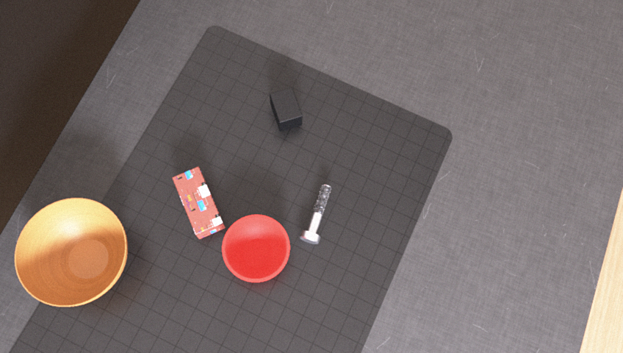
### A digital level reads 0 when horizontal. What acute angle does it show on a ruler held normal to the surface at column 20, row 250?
approx. 10°

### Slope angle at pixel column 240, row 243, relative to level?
approx. 46°

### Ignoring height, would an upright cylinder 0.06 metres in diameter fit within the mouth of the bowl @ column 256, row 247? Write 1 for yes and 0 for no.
1

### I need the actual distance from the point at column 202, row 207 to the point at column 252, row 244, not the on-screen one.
approx. 0.09 metres

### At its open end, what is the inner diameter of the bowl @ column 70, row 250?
approx. 0.15 metres

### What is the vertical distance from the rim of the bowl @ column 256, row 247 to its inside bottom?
approx. 0.05 metres

